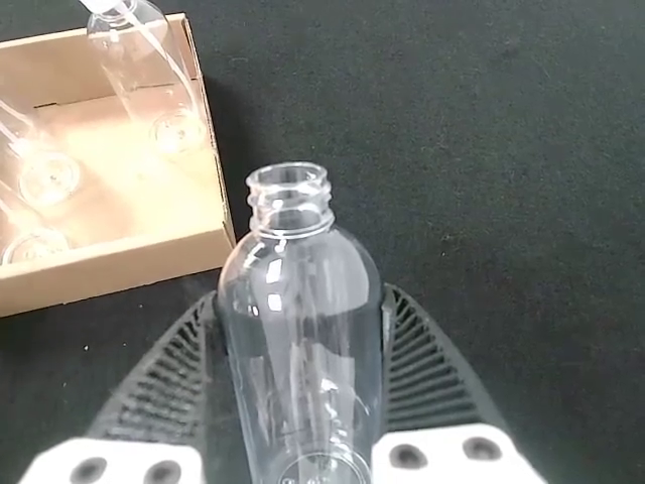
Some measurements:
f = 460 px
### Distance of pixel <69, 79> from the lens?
Close to 30.1cm.

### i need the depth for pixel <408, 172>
It's about 29.2cm away.

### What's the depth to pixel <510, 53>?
32.8cm or so.

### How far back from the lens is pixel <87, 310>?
Somewhere near 26.2cm.

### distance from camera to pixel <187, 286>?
Around 26.8cm.

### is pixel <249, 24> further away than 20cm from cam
Yes

